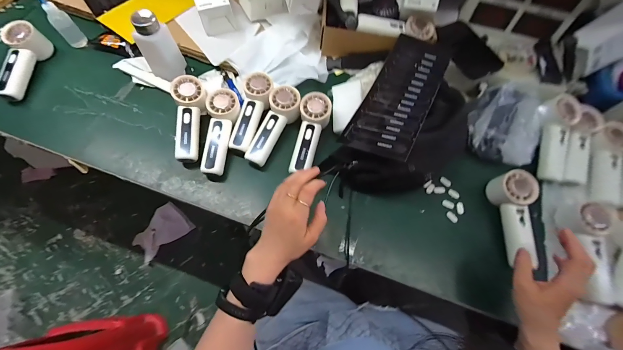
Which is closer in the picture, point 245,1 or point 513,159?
point 513,159

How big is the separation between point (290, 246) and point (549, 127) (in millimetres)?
520

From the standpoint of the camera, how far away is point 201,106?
0.502 meters

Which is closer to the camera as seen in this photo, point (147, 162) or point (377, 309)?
point (147, 162)

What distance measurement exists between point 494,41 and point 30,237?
1.694 meters

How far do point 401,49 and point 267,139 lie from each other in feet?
1.050

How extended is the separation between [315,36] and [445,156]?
0.382m

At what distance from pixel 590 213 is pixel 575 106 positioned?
0.206 meters

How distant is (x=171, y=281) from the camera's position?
103.7 cm

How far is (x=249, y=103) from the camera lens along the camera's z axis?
0.495 metres

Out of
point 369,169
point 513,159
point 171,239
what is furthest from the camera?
point 171,239

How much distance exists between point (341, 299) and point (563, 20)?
717 mm

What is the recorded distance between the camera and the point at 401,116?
44.8 centimetres

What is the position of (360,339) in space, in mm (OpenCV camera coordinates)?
(80, 267, 432)

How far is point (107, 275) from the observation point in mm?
1037

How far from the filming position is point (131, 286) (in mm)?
1021

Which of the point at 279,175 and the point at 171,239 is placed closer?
the point at 279,175

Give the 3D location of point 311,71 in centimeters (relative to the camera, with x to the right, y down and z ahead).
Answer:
(0.0, -21.6, 55.7)

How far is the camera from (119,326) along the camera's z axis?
83.5 centimetres

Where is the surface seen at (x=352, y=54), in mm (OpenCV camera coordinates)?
(87, -259, 574)

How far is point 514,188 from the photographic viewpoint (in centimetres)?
45.2

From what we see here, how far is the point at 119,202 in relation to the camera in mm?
1120

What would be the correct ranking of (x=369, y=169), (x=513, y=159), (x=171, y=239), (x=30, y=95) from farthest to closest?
(x=171, y=239), (x=30, y=95), (x=513, y=159), (x=369, y=169)
